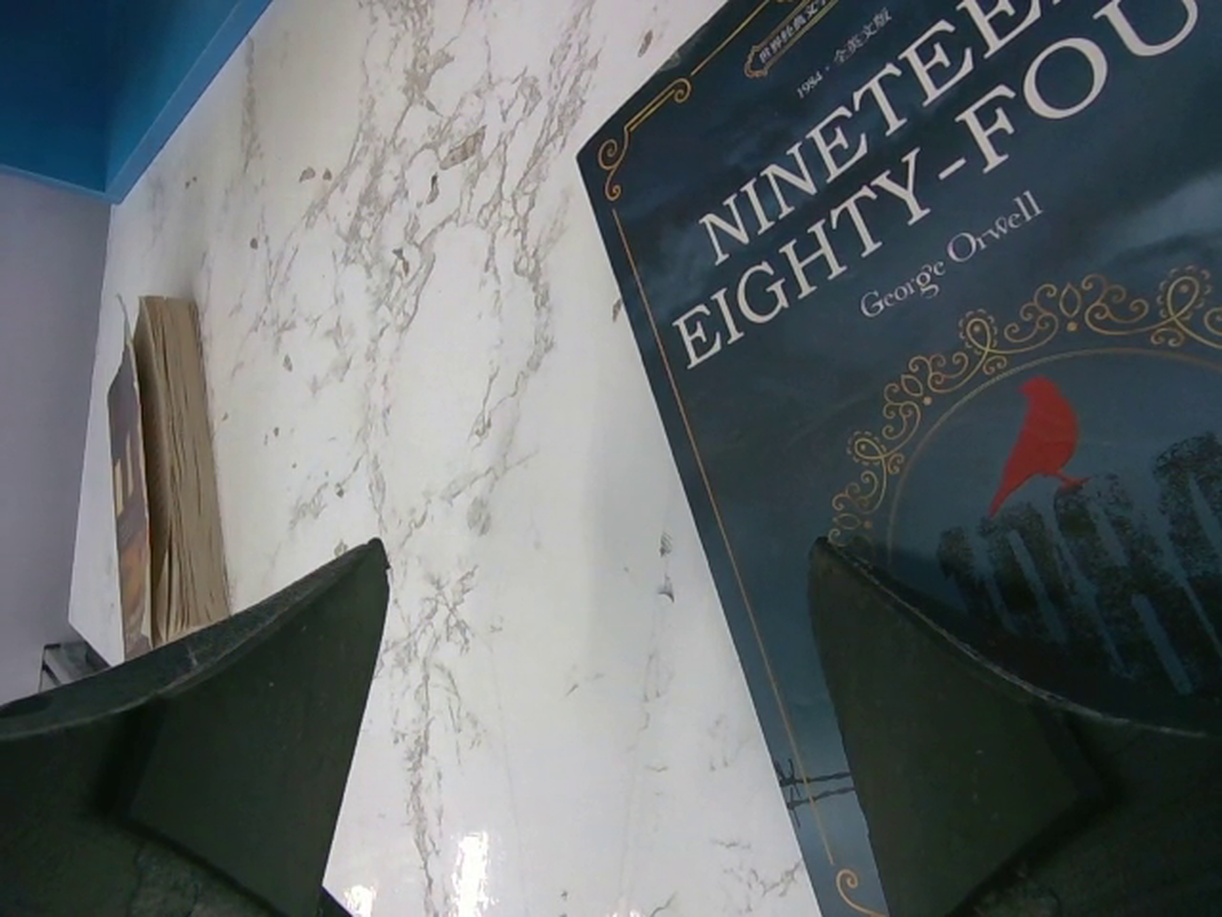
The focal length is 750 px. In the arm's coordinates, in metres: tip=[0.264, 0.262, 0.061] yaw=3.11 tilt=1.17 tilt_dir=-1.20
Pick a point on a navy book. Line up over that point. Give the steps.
Navy book: at (913, 230)
Spot straight below the gripper: (705, 564)
Gap right in the image ≈ 0.055 m
Gap up in the image ≈ 0.063 m
Image right, in the arm's axes = (cos(yaw), sin(yaw)) = (cos(3.11), sin(3.11)) = (-1.000, 0.032)
Image up, in the arm's axes = (-sin(yaw), cos(yaw)) = (-0.032, -1.000)
Move = gap right × image right + gap up × image up = 0.055 × (-1.000, 0.032) + 0.063 × (-0.032, -1.000) = (-0.057, -0.061) m
New position = tip + move = (0.264, 0.262) + (-0.057, -0.061) = (0.207, 0.201) m
Length of the move = √((-0.057)² + (-0.061)²) = 0.083 m
Lined up already (within 0.02 m)? 0.083 ≥ 0.02, so no
